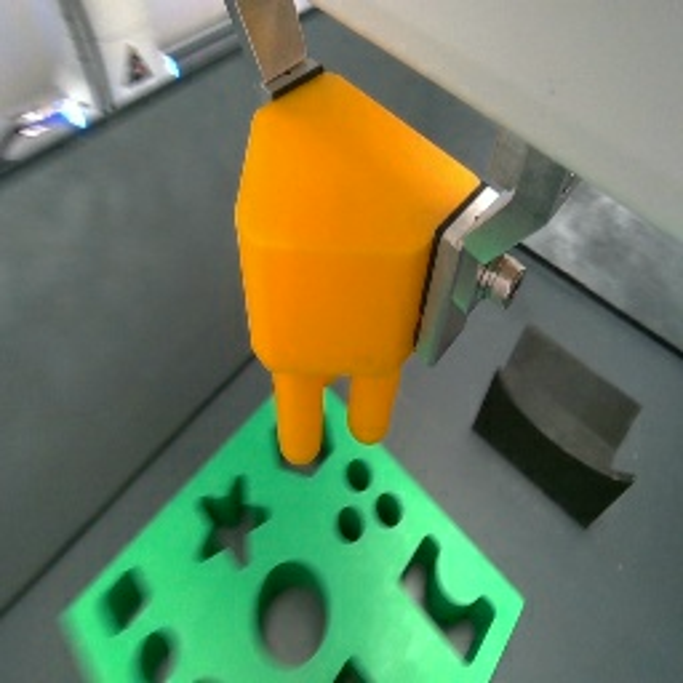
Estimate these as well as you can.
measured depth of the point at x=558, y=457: 35.9 centimeters
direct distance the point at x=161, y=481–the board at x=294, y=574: 14.7 centimeters
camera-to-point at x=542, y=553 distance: 36.5 centimeters
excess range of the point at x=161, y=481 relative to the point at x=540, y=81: 32.4 centimeters
